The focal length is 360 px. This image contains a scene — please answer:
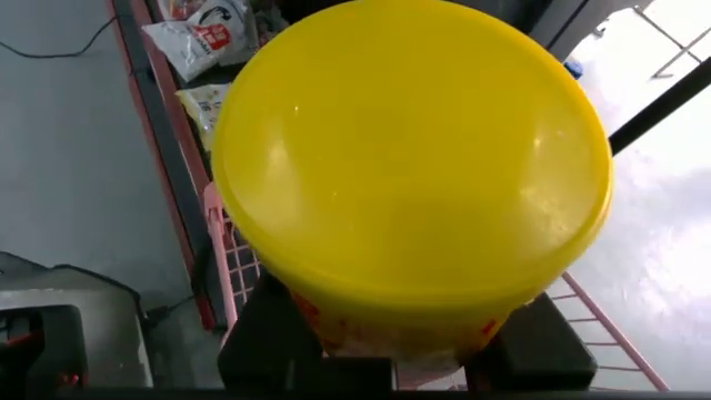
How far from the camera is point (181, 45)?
610 mm

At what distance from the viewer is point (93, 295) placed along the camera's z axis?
26.73 inches

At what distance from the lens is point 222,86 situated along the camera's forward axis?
0.606 meters
